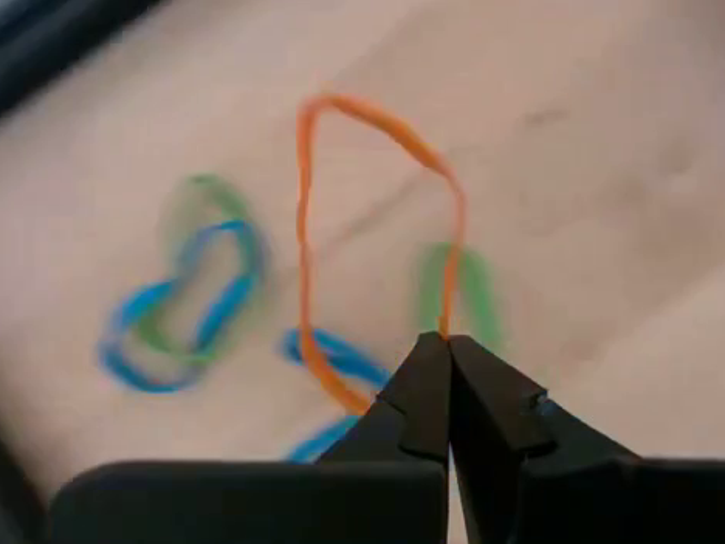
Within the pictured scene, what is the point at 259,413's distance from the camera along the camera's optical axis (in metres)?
0.183

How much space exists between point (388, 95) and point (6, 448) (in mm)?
191

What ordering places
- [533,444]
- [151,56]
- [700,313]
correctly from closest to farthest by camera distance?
1. [533,444]
2. [700,313]
3. [151,56]

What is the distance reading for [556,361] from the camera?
0.562ft

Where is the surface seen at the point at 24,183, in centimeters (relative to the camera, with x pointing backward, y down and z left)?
(-19.7, -3.3, 12.7)

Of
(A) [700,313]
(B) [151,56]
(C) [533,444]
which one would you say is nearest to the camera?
(C) [533,444]

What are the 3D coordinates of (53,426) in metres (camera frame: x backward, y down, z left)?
(-0.192, 0.057, 0.114)

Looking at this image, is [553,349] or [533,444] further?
[553,349]

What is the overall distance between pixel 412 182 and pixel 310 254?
45mm

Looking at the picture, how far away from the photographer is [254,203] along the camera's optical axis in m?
0.186

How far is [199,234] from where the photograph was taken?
0.188 m

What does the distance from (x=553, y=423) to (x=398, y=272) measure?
117 mm

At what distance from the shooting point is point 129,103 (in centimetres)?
19.4

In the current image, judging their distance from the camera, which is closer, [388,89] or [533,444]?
[533,444]

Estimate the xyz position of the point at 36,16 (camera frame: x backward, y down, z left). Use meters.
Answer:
(-0.185, -0.090, 0.115)

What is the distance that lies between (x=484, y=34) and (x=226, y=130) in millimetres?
100

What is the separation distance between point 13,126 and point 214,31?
8.4 cm

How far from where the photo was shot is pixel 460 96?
179 mm

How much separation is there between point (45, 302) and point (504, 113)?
0.599ft

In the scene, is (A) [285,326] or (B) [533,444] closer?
(B) [533,444]

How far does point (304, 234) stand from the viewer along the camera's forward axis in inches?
7.23

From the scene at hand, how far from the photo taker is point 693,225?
0.168 metres

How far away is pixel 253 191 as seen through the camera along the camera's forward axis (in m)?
0.187
